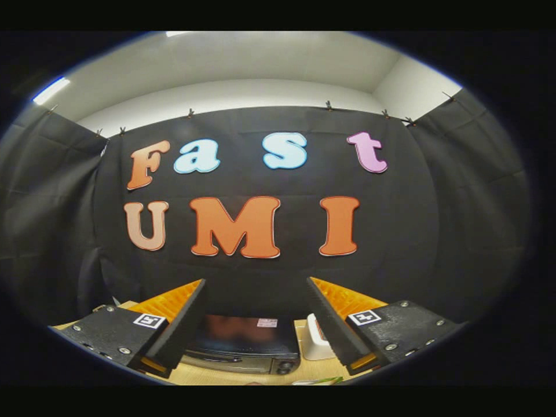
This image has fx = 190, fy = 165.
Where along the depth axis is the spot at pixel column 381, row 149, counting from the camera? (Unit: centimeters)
77.4 centimeters.

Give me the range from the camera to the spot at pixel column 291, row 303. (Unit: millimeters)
664 millimeters.

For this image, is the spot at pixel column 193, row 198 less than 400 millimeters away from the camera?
No.

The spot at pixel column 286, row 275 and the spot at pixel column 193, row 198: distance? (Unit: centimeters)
50.6 centimeters.

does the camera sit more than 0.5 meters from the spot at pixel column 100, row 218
Yes.

